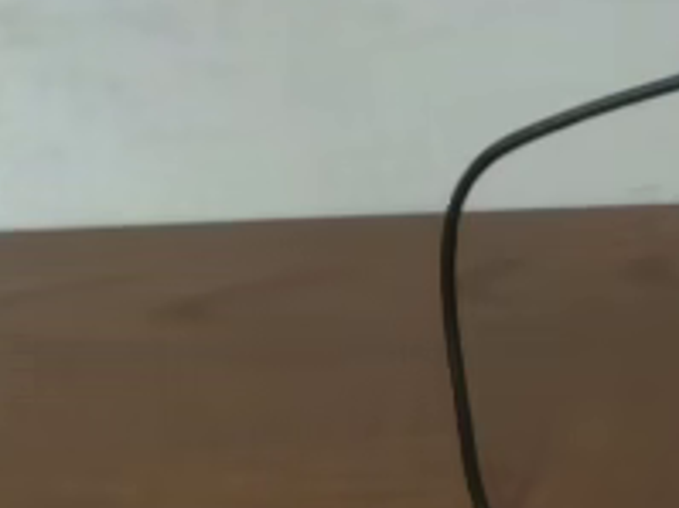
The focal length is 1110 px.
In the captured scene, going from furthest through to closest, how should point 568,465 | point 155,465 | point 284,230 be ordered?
point 284,230 → point 155,465 → point 568,465

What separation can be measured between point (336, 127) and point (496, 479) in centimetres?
26.5

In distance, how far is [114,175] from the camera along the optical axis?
628 mm

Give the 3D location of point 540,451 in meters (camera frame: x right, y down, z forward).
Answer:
(0.075, 0.074, 0.403)

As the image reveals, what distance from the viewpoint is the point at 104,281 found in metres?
0.578

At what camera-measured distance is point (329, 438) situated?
426 millimetres

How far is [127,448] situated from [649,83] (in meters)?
0.326

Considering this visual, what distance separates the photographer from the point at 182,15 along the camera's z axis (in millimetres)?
588

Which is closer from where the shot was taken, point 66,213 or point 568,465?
point 568,465

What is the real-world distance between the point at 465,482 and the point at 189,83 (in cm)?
29.7

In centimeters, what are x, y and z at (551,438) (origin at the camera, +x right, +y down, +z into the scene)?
(8.0, 7.0, 41.0)

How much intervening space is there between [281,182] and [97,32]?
0.395 feet

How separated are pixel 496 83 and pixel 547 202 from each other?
73 millimetres

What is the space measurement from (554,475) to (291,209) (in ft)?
0.910

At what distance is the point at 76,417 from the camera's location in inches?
18.08

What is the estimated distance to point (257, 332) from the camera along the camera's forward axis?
51.2cm

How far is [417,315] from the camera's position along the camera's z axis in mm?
510

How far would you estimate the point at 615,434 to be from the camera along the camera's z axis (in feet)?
1.336

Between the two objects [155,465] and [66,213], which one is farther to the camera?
[66,213]

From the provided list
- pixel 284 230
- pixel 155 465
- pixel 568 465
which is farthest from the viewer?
pixel 284 230

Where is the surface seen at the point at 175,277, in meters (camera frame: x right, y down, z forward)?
(-0.081, 0.013, 0.570)

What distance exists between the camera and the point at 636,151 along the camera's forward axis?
592mm
